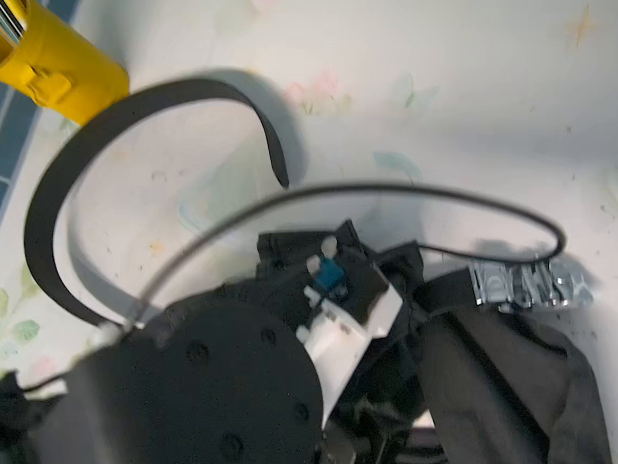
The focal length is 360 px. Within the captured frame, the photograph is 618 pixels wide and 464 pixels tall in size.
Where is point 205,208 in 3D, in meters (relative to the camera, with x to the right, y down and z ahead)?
(-0.115, -0.022, 0.428)

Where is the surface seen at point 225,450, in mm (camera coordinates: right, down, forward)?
(-23, 57, 98)

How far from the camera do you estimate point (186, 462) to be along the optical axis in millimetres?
91

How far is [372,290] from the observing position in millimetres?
205

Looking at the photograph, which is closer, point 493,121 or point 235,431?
point 235,431

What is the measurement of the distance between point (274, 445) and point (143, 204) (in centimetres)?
41.6

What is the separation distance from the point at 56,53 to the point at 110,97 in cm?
6.6

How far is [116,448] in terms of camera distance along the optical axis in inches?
3.39

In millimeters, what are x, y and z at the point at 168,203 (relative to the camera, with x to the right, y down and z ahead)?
(-164, -29, 451)

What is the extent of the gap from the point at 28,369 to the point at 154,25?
451 millimetres

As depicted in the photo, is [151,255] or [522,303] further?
[151,255]

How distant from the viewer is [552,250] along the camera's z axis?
0.28 metres

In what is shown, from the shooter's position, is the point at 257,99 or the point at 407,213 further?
the point at 257,99

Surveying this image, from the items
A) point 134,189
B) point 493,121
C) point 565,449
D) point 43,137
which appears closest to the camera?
point 565,449

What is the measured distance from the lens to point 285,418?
0.11 metres

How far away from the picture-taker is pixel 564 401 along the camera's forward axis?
219mm

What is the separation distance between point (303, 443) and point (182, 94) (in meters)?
0.45

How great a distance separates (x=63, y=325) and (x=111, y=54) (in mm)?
349

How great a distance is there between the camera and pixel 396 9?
397mm

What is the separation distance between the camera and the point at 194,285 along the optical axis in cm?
40.9

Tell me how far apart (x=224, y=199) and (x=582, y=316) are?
356 millimetres

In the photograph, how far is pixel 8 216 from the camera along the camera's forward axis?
1.877 feet

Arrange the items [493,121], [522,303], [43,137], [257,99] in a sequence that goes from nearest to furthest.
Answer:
[522,303], [493,121], [257,99], [43,137]
